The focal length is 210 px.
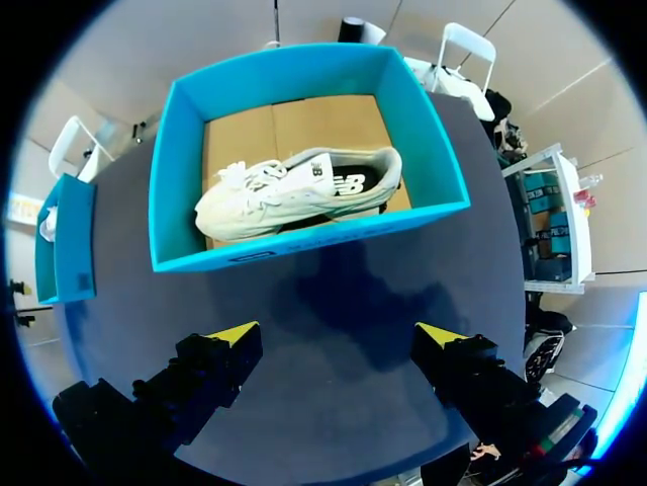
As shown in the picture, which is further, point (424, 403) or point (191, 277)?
point (424, 403)

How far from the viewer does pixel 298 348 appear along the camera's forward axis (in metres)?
0.31

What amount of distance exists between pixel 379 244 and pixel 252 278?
211 millimetres

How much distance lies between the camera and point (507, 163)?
118.1cm

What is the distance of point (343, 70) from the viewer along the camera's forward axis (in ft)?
0.91

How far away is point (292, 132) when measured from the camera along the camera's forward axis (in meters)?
0.33

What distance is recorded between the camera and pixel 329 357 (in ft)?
1.04

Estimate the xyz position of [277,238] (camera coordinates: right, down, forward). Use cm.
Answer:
(-5.4, -0.9, 18.5)

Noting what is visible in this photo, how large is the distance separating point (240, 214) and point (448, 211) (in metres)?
0.24

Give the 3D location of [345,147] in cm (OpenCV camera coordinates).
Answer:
(1.3, -17.8, 34.4)

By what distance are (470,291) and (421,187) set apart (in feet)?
0.75

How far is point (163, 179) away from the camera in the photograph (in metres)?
0.19

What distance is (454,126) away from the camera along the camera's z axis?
39.3 centimetres

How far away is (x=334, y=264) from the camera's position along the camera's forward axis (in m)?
0.33

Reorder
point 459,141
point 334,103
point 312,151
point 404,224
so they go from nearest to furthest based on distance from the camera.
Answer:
point 312,151
point 404,224
point 334,103
point 459,141

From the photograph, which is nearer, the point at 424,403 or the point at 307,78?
the point at 307,78

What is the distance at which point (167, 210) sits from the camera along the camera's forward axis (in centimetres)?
19.9

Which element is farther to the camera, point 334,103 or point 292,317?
point 334,103

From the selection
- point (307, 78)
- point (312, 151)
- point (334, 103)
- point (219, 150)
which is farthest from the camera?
point (334, 103)

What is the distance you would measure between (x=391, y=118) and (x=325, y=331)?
38.7 centimetres

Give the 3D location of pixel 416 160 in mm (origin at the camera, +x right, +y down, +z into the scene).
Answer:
(123, -140, 300)

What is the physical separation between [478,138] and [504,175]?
1.01 meters

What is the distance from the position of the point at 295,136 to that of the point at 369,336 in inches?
14.42
